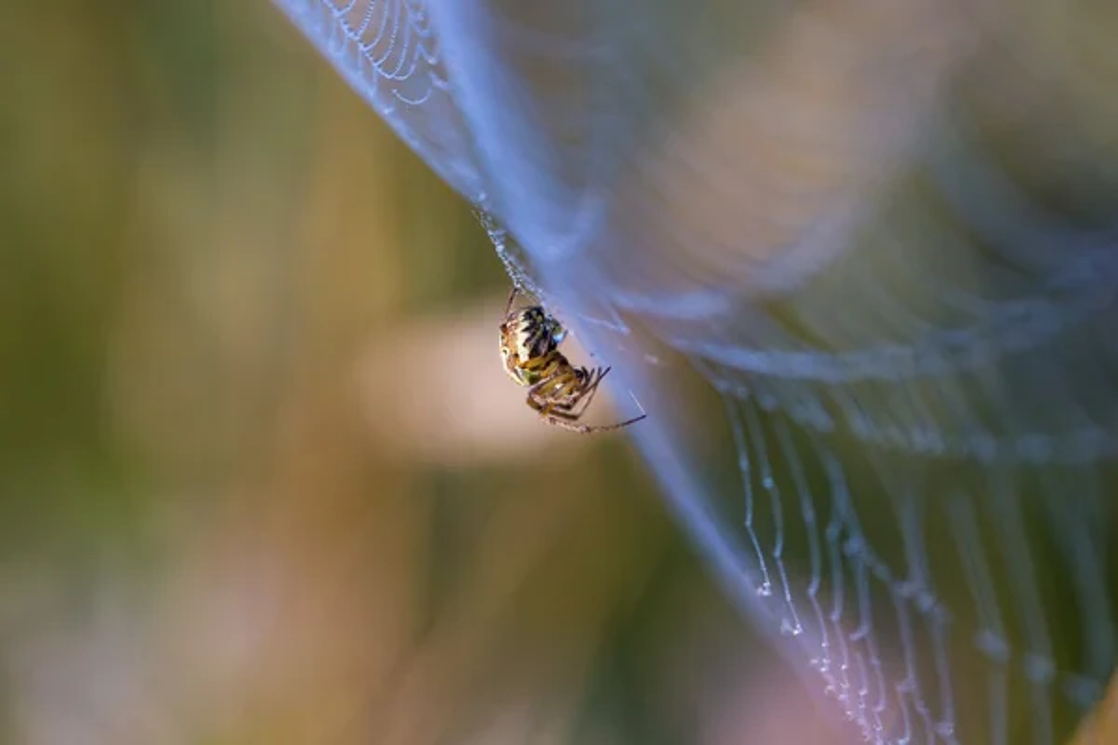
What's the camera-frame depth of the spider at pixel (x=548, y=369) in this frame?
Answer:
The distance between the lens and the spider at pixel (x=548, y=369) is 8.9 cm.
